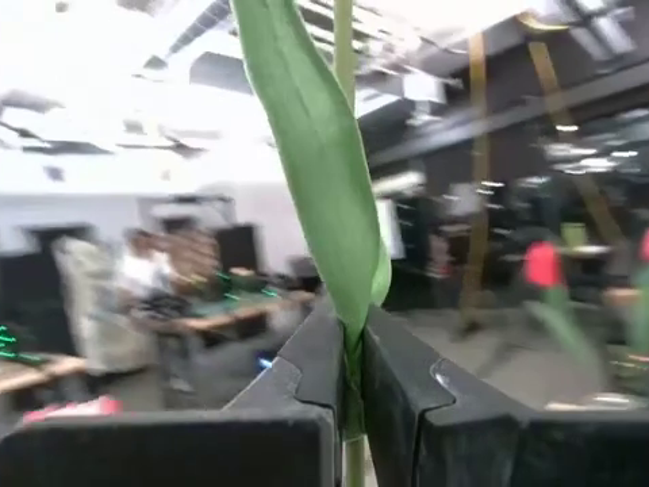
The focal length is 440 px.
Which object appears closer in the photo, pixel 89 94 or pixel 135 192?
pixel 89 94

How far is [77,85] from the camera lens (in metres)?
3.39

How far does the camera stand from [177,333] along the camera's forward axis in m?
3.38

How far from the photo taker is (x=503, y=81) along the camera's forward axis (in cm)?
470.6

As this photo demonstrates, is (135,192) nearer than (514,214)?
Yes

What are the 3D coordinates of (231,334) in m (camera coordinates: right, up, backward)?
(-0.785, -0.771, -3.660)

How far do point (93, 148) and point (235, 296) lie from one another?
185.8 centimetres

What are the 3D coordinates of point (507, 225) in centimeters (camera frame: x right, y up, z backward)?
(192.7, 19.1, -468.1)

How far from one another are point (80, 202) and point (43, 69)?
43.91 inches

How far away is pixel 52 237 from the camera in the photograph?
360.5 cm

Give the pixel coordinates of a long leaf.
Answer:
(318, 161)

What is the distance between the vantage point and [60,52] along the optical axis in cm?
309.1

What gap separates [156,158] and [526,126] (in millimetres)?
3779

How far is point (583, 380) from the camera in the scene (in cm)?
305.3

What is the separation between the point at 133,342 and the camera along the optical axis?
429.6 centimetres

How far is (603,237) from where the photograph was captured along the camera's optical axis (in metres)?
4.19

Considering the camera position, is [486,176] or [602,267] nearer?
[602,267]

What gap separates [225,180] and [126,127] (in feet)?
3.57
